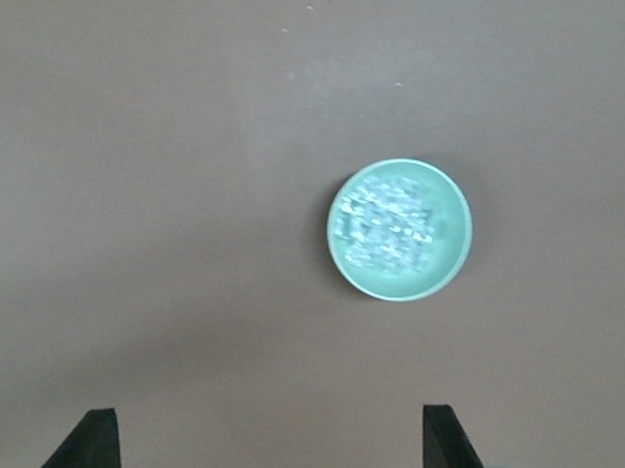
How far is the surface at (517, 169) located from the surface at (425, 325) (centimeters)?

About 18.9 cm

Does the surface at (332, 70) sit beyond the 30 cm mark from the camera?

Yes

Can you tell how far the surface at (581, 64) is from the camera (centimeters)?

About 57.5 cm

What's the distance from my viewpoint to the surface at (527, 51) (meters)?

About 0.570 m

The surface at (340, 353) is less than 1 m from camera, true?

Yes

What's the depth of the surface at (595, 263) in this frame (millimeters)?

About 603 mm

